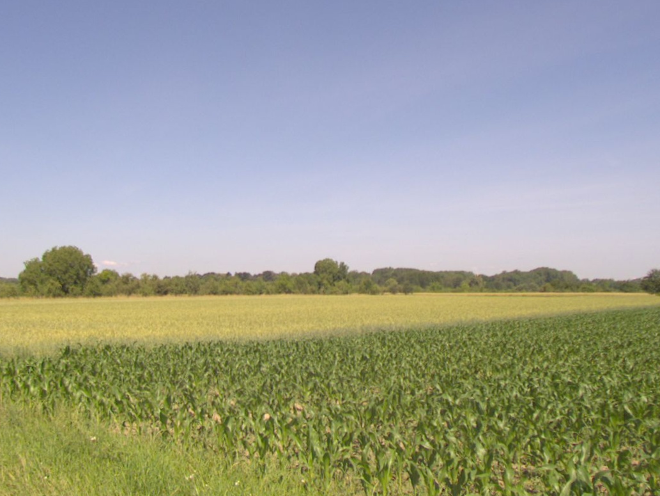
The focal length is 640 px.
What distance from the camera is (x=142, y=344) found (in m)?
19.7

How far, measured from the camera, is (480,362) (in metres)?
16.2

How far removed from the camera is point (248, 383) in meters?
13.4

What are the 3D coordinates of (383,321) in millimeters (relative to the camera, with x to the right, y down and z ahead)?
(2883, 3902, 35299)

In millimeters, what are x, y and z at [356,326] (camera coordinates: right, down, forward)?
(1223, 3642, 30763)

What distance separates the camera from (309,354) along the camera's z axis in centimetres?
1814

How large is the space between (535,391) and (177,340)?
13.3 meters

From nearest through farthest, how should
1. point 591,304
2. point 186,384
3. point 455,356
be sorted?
point 186,384, point 455,356, point 591,304

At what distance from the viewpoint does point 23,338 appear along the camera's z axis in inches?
701

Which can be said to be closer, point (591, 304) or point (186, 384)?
point (186, 384)

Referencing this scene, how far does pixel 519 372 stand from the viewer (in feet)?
46.5

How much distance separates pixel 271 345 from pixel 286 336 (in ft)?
17.7

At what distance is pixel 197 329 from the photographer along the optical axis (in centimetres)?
2430

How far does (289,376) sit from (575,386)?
547 cm

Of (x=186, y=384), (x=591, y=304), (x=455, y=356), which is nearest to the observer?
(x=186, y=384)

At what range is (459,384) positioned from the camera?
1130 centimetres

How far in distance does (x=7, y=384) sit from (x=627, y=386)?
10.8m

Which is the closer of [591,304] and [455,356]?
[455,356]

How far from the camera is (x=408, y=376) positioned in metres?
13.0

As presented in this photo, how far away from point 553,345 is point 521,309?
118ft

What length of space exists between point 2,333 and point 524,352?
51.3 feet

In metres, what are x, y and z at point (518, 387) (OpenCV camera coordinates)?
(3.25, 2.36, 11.46)
